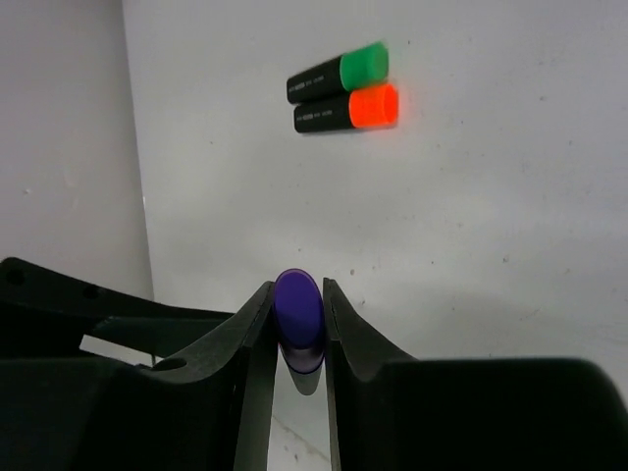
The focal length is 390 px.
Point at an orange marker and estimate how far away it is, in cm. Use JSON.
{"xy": [346, 111], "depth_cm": 28.2}
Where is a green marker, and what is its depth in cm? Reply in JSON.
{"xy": [340, 71], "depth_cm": 28.0}
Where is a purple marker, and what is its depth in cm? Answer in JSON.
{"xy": [297, 308], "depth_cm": 11.7}
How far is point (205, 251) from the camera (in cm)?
53.9
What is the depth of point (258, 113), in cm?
39.4
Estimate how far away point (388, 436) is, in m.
0.031
